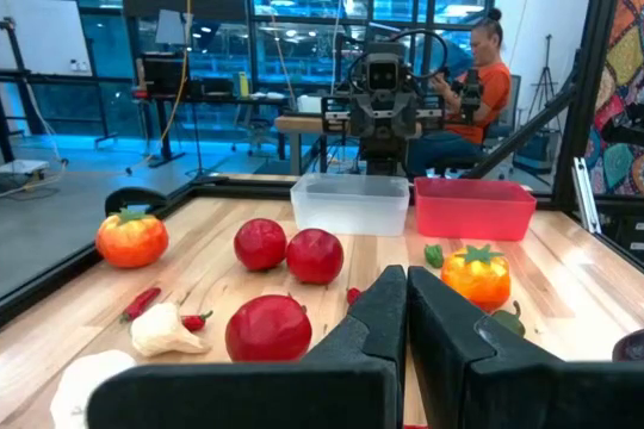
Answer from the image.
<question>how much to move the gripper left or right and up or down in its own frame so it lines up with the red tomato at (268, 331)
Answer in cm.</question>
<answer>8.7 left, 12.5 down</answer>
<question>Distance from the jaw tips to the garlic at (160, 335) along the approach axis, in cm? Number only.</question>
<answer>17.7</answer>
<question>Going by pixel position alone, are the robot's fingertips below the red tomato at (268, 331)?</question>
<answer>No</answer>
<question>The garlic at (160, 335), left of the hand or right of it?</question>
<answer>left</answer>
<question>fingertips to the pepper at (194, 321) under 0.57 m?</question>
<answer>Yes</answer>
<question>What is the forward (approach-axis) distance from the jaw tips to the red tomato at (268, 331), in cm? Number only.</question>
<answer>14.8</answer>
